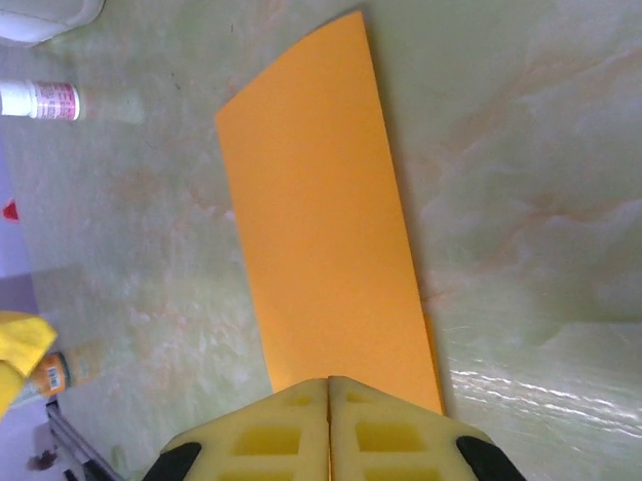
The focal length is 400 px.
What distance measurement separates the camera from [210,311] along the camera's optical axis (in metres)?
0.233

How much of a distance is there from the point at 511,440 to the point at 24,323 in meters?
0.223

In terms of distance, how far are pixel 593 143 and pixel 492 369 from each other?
6.9cm

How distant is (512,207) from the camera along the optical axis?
110mm

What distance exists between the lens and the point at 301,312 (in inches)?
6.94

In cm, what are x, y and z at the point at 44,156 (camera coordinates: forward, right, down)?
(42.1, -29.4, -8.9)

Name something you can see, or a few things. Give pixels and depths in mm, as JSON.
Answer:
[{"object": "bottle", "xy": [36, 99], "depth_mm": 300}]

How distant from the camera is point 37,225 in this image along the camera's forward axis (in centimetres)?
49.4

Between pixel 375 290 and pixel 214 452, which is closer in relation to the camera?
pixel 214 452

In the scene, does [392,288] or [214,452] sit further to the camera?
[392,288]

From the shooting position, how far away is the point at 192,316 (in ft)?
0.815

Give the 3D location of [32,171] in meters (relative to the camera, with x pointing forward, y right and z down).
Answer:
(0.469, -0.342, -0.082)

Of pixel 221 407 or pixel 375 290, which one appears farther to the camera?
pixel 221 407

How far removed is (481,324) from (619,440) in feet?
0.140

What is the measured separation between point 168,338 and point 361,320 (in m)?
0.179

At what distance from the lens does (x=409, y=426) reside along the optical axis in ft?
0.230

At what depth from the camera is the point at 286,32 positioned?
15.6 cm

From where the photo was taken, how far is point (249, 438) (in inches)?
2.77
